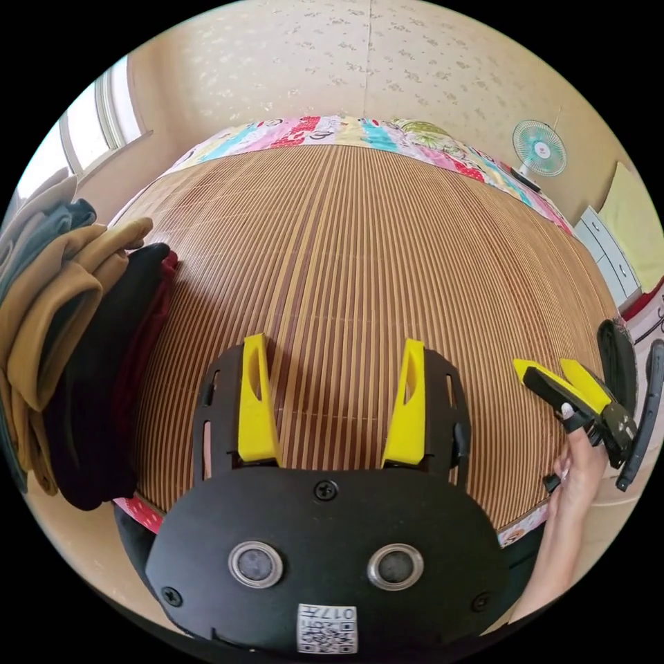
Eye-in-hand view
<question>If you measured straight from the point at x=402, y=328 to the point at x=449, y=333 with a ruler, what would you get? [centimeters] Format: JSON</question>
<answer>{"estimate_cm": 5.5}</answer>
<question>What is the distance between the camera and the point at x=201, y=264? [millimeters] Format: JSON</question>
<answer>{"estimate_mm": 206}</answer>
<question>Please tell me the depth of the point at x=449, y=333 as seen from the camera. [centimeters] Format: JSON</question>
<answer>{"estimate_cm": 18.2}</answer>
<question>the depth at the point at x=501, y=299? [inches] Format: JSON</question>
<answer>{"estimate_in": 8.2}</answer>
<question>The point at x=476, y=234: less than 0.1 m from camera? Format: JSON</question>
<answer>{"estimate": false}</answer>
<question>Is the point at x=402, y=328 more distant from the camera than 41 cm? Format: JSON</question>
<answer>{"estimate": false}</answer>
